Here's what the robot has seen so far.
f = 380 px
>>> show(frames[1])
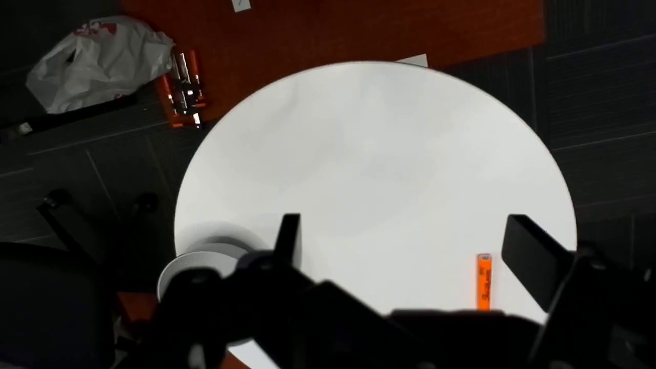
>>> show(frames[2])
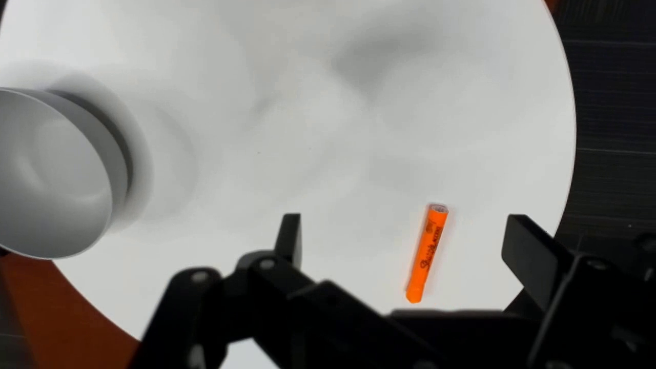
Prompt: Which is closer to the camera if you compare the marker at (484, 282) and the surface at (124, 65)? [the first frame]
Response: Going with the marker at (484, 282).

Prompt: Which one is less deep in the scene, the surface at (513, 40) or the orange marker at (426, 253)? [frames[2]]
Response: The surface at (513, 40) is nearer the lens.

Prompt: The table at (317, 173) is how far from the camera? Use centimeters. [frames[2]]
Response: It's 38.8 cm away.

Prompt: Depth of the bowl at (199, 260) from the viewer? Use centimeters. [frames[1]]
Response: It's roughly 53.6 cm from the lens.

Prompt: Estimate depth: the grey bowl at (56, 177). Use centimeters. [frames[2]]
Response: 41.4 cm or so.

